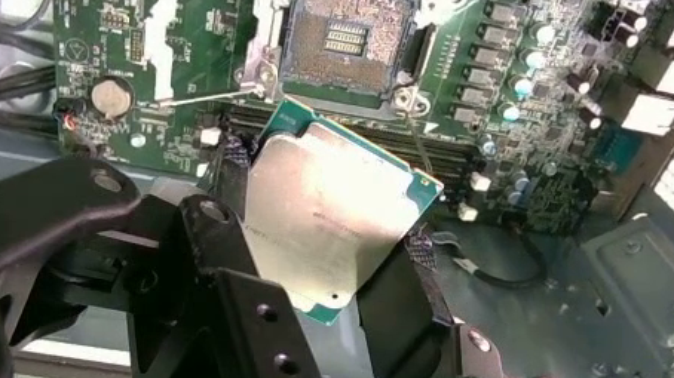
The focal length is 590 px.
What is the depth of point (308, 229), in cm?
14.7
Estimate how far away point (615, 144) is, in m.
0.311
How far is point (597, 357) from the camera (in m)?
0.263
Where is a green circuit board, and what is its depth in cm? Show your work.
Pixel: (434, 24)
Endpoints: (58, 65), (627, 65)
Size in the image = 627 - 58 = 569 px
Physical size: about 28.8 cm
Distance = focal length * physical size / size in the image = 590 * 28.8 / 569 = 29.9 cm
